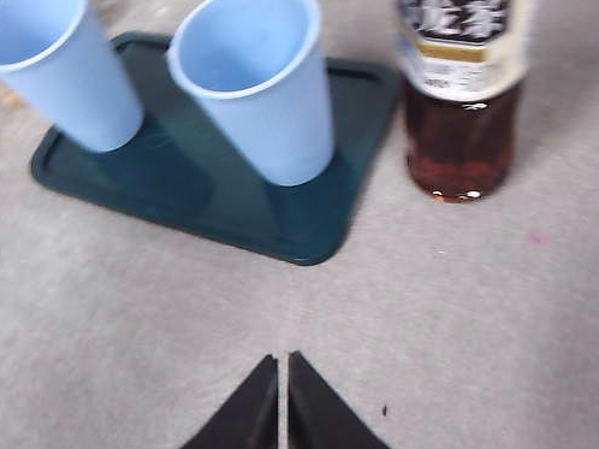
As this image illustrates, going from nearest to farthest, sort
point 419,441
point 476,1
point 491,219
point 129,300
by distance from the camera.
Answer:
point 476,1 < point 419,441 < point 491,219 < point 129,300

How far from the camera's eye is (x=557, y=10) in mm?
386

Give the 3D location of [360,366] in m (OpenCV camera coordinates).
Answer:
(0.034, 0.081, 0.307)

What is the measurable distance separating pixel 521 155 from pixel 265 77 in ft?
0.549

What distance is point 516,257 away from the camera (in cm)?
31.6

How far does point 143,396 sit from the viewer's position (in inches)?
12.76

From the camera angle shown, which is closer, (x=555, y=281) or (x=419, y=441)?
(x=419, y=441)

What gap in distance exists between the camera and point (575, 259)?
30.9 cm

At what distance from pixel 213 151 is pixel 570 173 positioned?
23.3 centimetres

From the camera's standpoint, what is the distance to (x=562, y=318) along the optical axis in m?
0.297

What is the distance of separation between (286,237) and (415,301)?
9.0 cm

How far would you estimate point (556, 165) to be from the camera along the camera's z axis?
0.336m

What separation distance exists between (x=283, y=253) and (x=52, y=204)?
0.191 m

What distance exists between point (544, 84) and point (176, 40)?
0.770 feet

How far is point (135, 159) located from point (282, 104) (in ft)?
0.548

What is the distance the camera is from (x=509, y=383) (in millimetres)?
287

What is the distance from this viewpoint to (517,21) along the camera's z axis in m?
0.217

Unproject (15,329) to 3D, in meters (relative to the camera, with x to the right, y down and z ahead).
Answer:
(-0.194, 0.072, 0.364)

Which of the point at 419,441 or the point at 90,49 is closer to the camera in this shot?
the point at 419,441

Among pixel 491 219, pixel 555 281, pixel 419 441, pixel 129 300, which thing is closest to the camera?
pixel 419 441

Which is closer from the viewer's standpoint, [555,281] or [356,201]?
[555,281]

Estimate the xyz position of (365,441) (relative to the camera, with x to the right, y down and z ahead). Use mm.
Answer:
(10, 33, 82)

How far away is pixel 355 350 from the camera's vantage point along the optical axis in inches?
12.24
